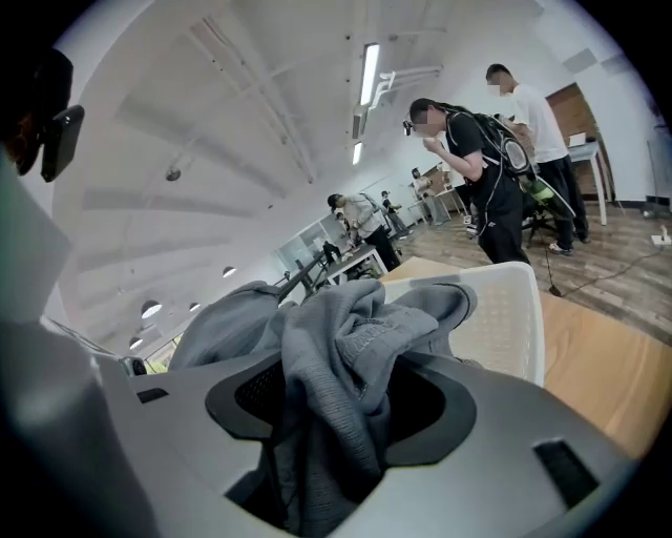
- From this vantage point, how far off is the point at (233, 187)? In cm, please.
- 301.3 centimetres.
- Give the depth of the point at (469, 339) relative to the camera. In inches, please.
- 7.0 inches.
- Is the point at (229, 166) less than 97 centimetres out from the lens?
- No.
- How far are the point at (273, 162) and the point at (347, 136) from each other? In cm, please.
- 211.3 centimetres.
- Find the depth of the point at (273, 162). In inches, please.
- 123.4 inches.
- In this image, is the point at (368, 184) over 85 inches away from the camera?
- Yes.
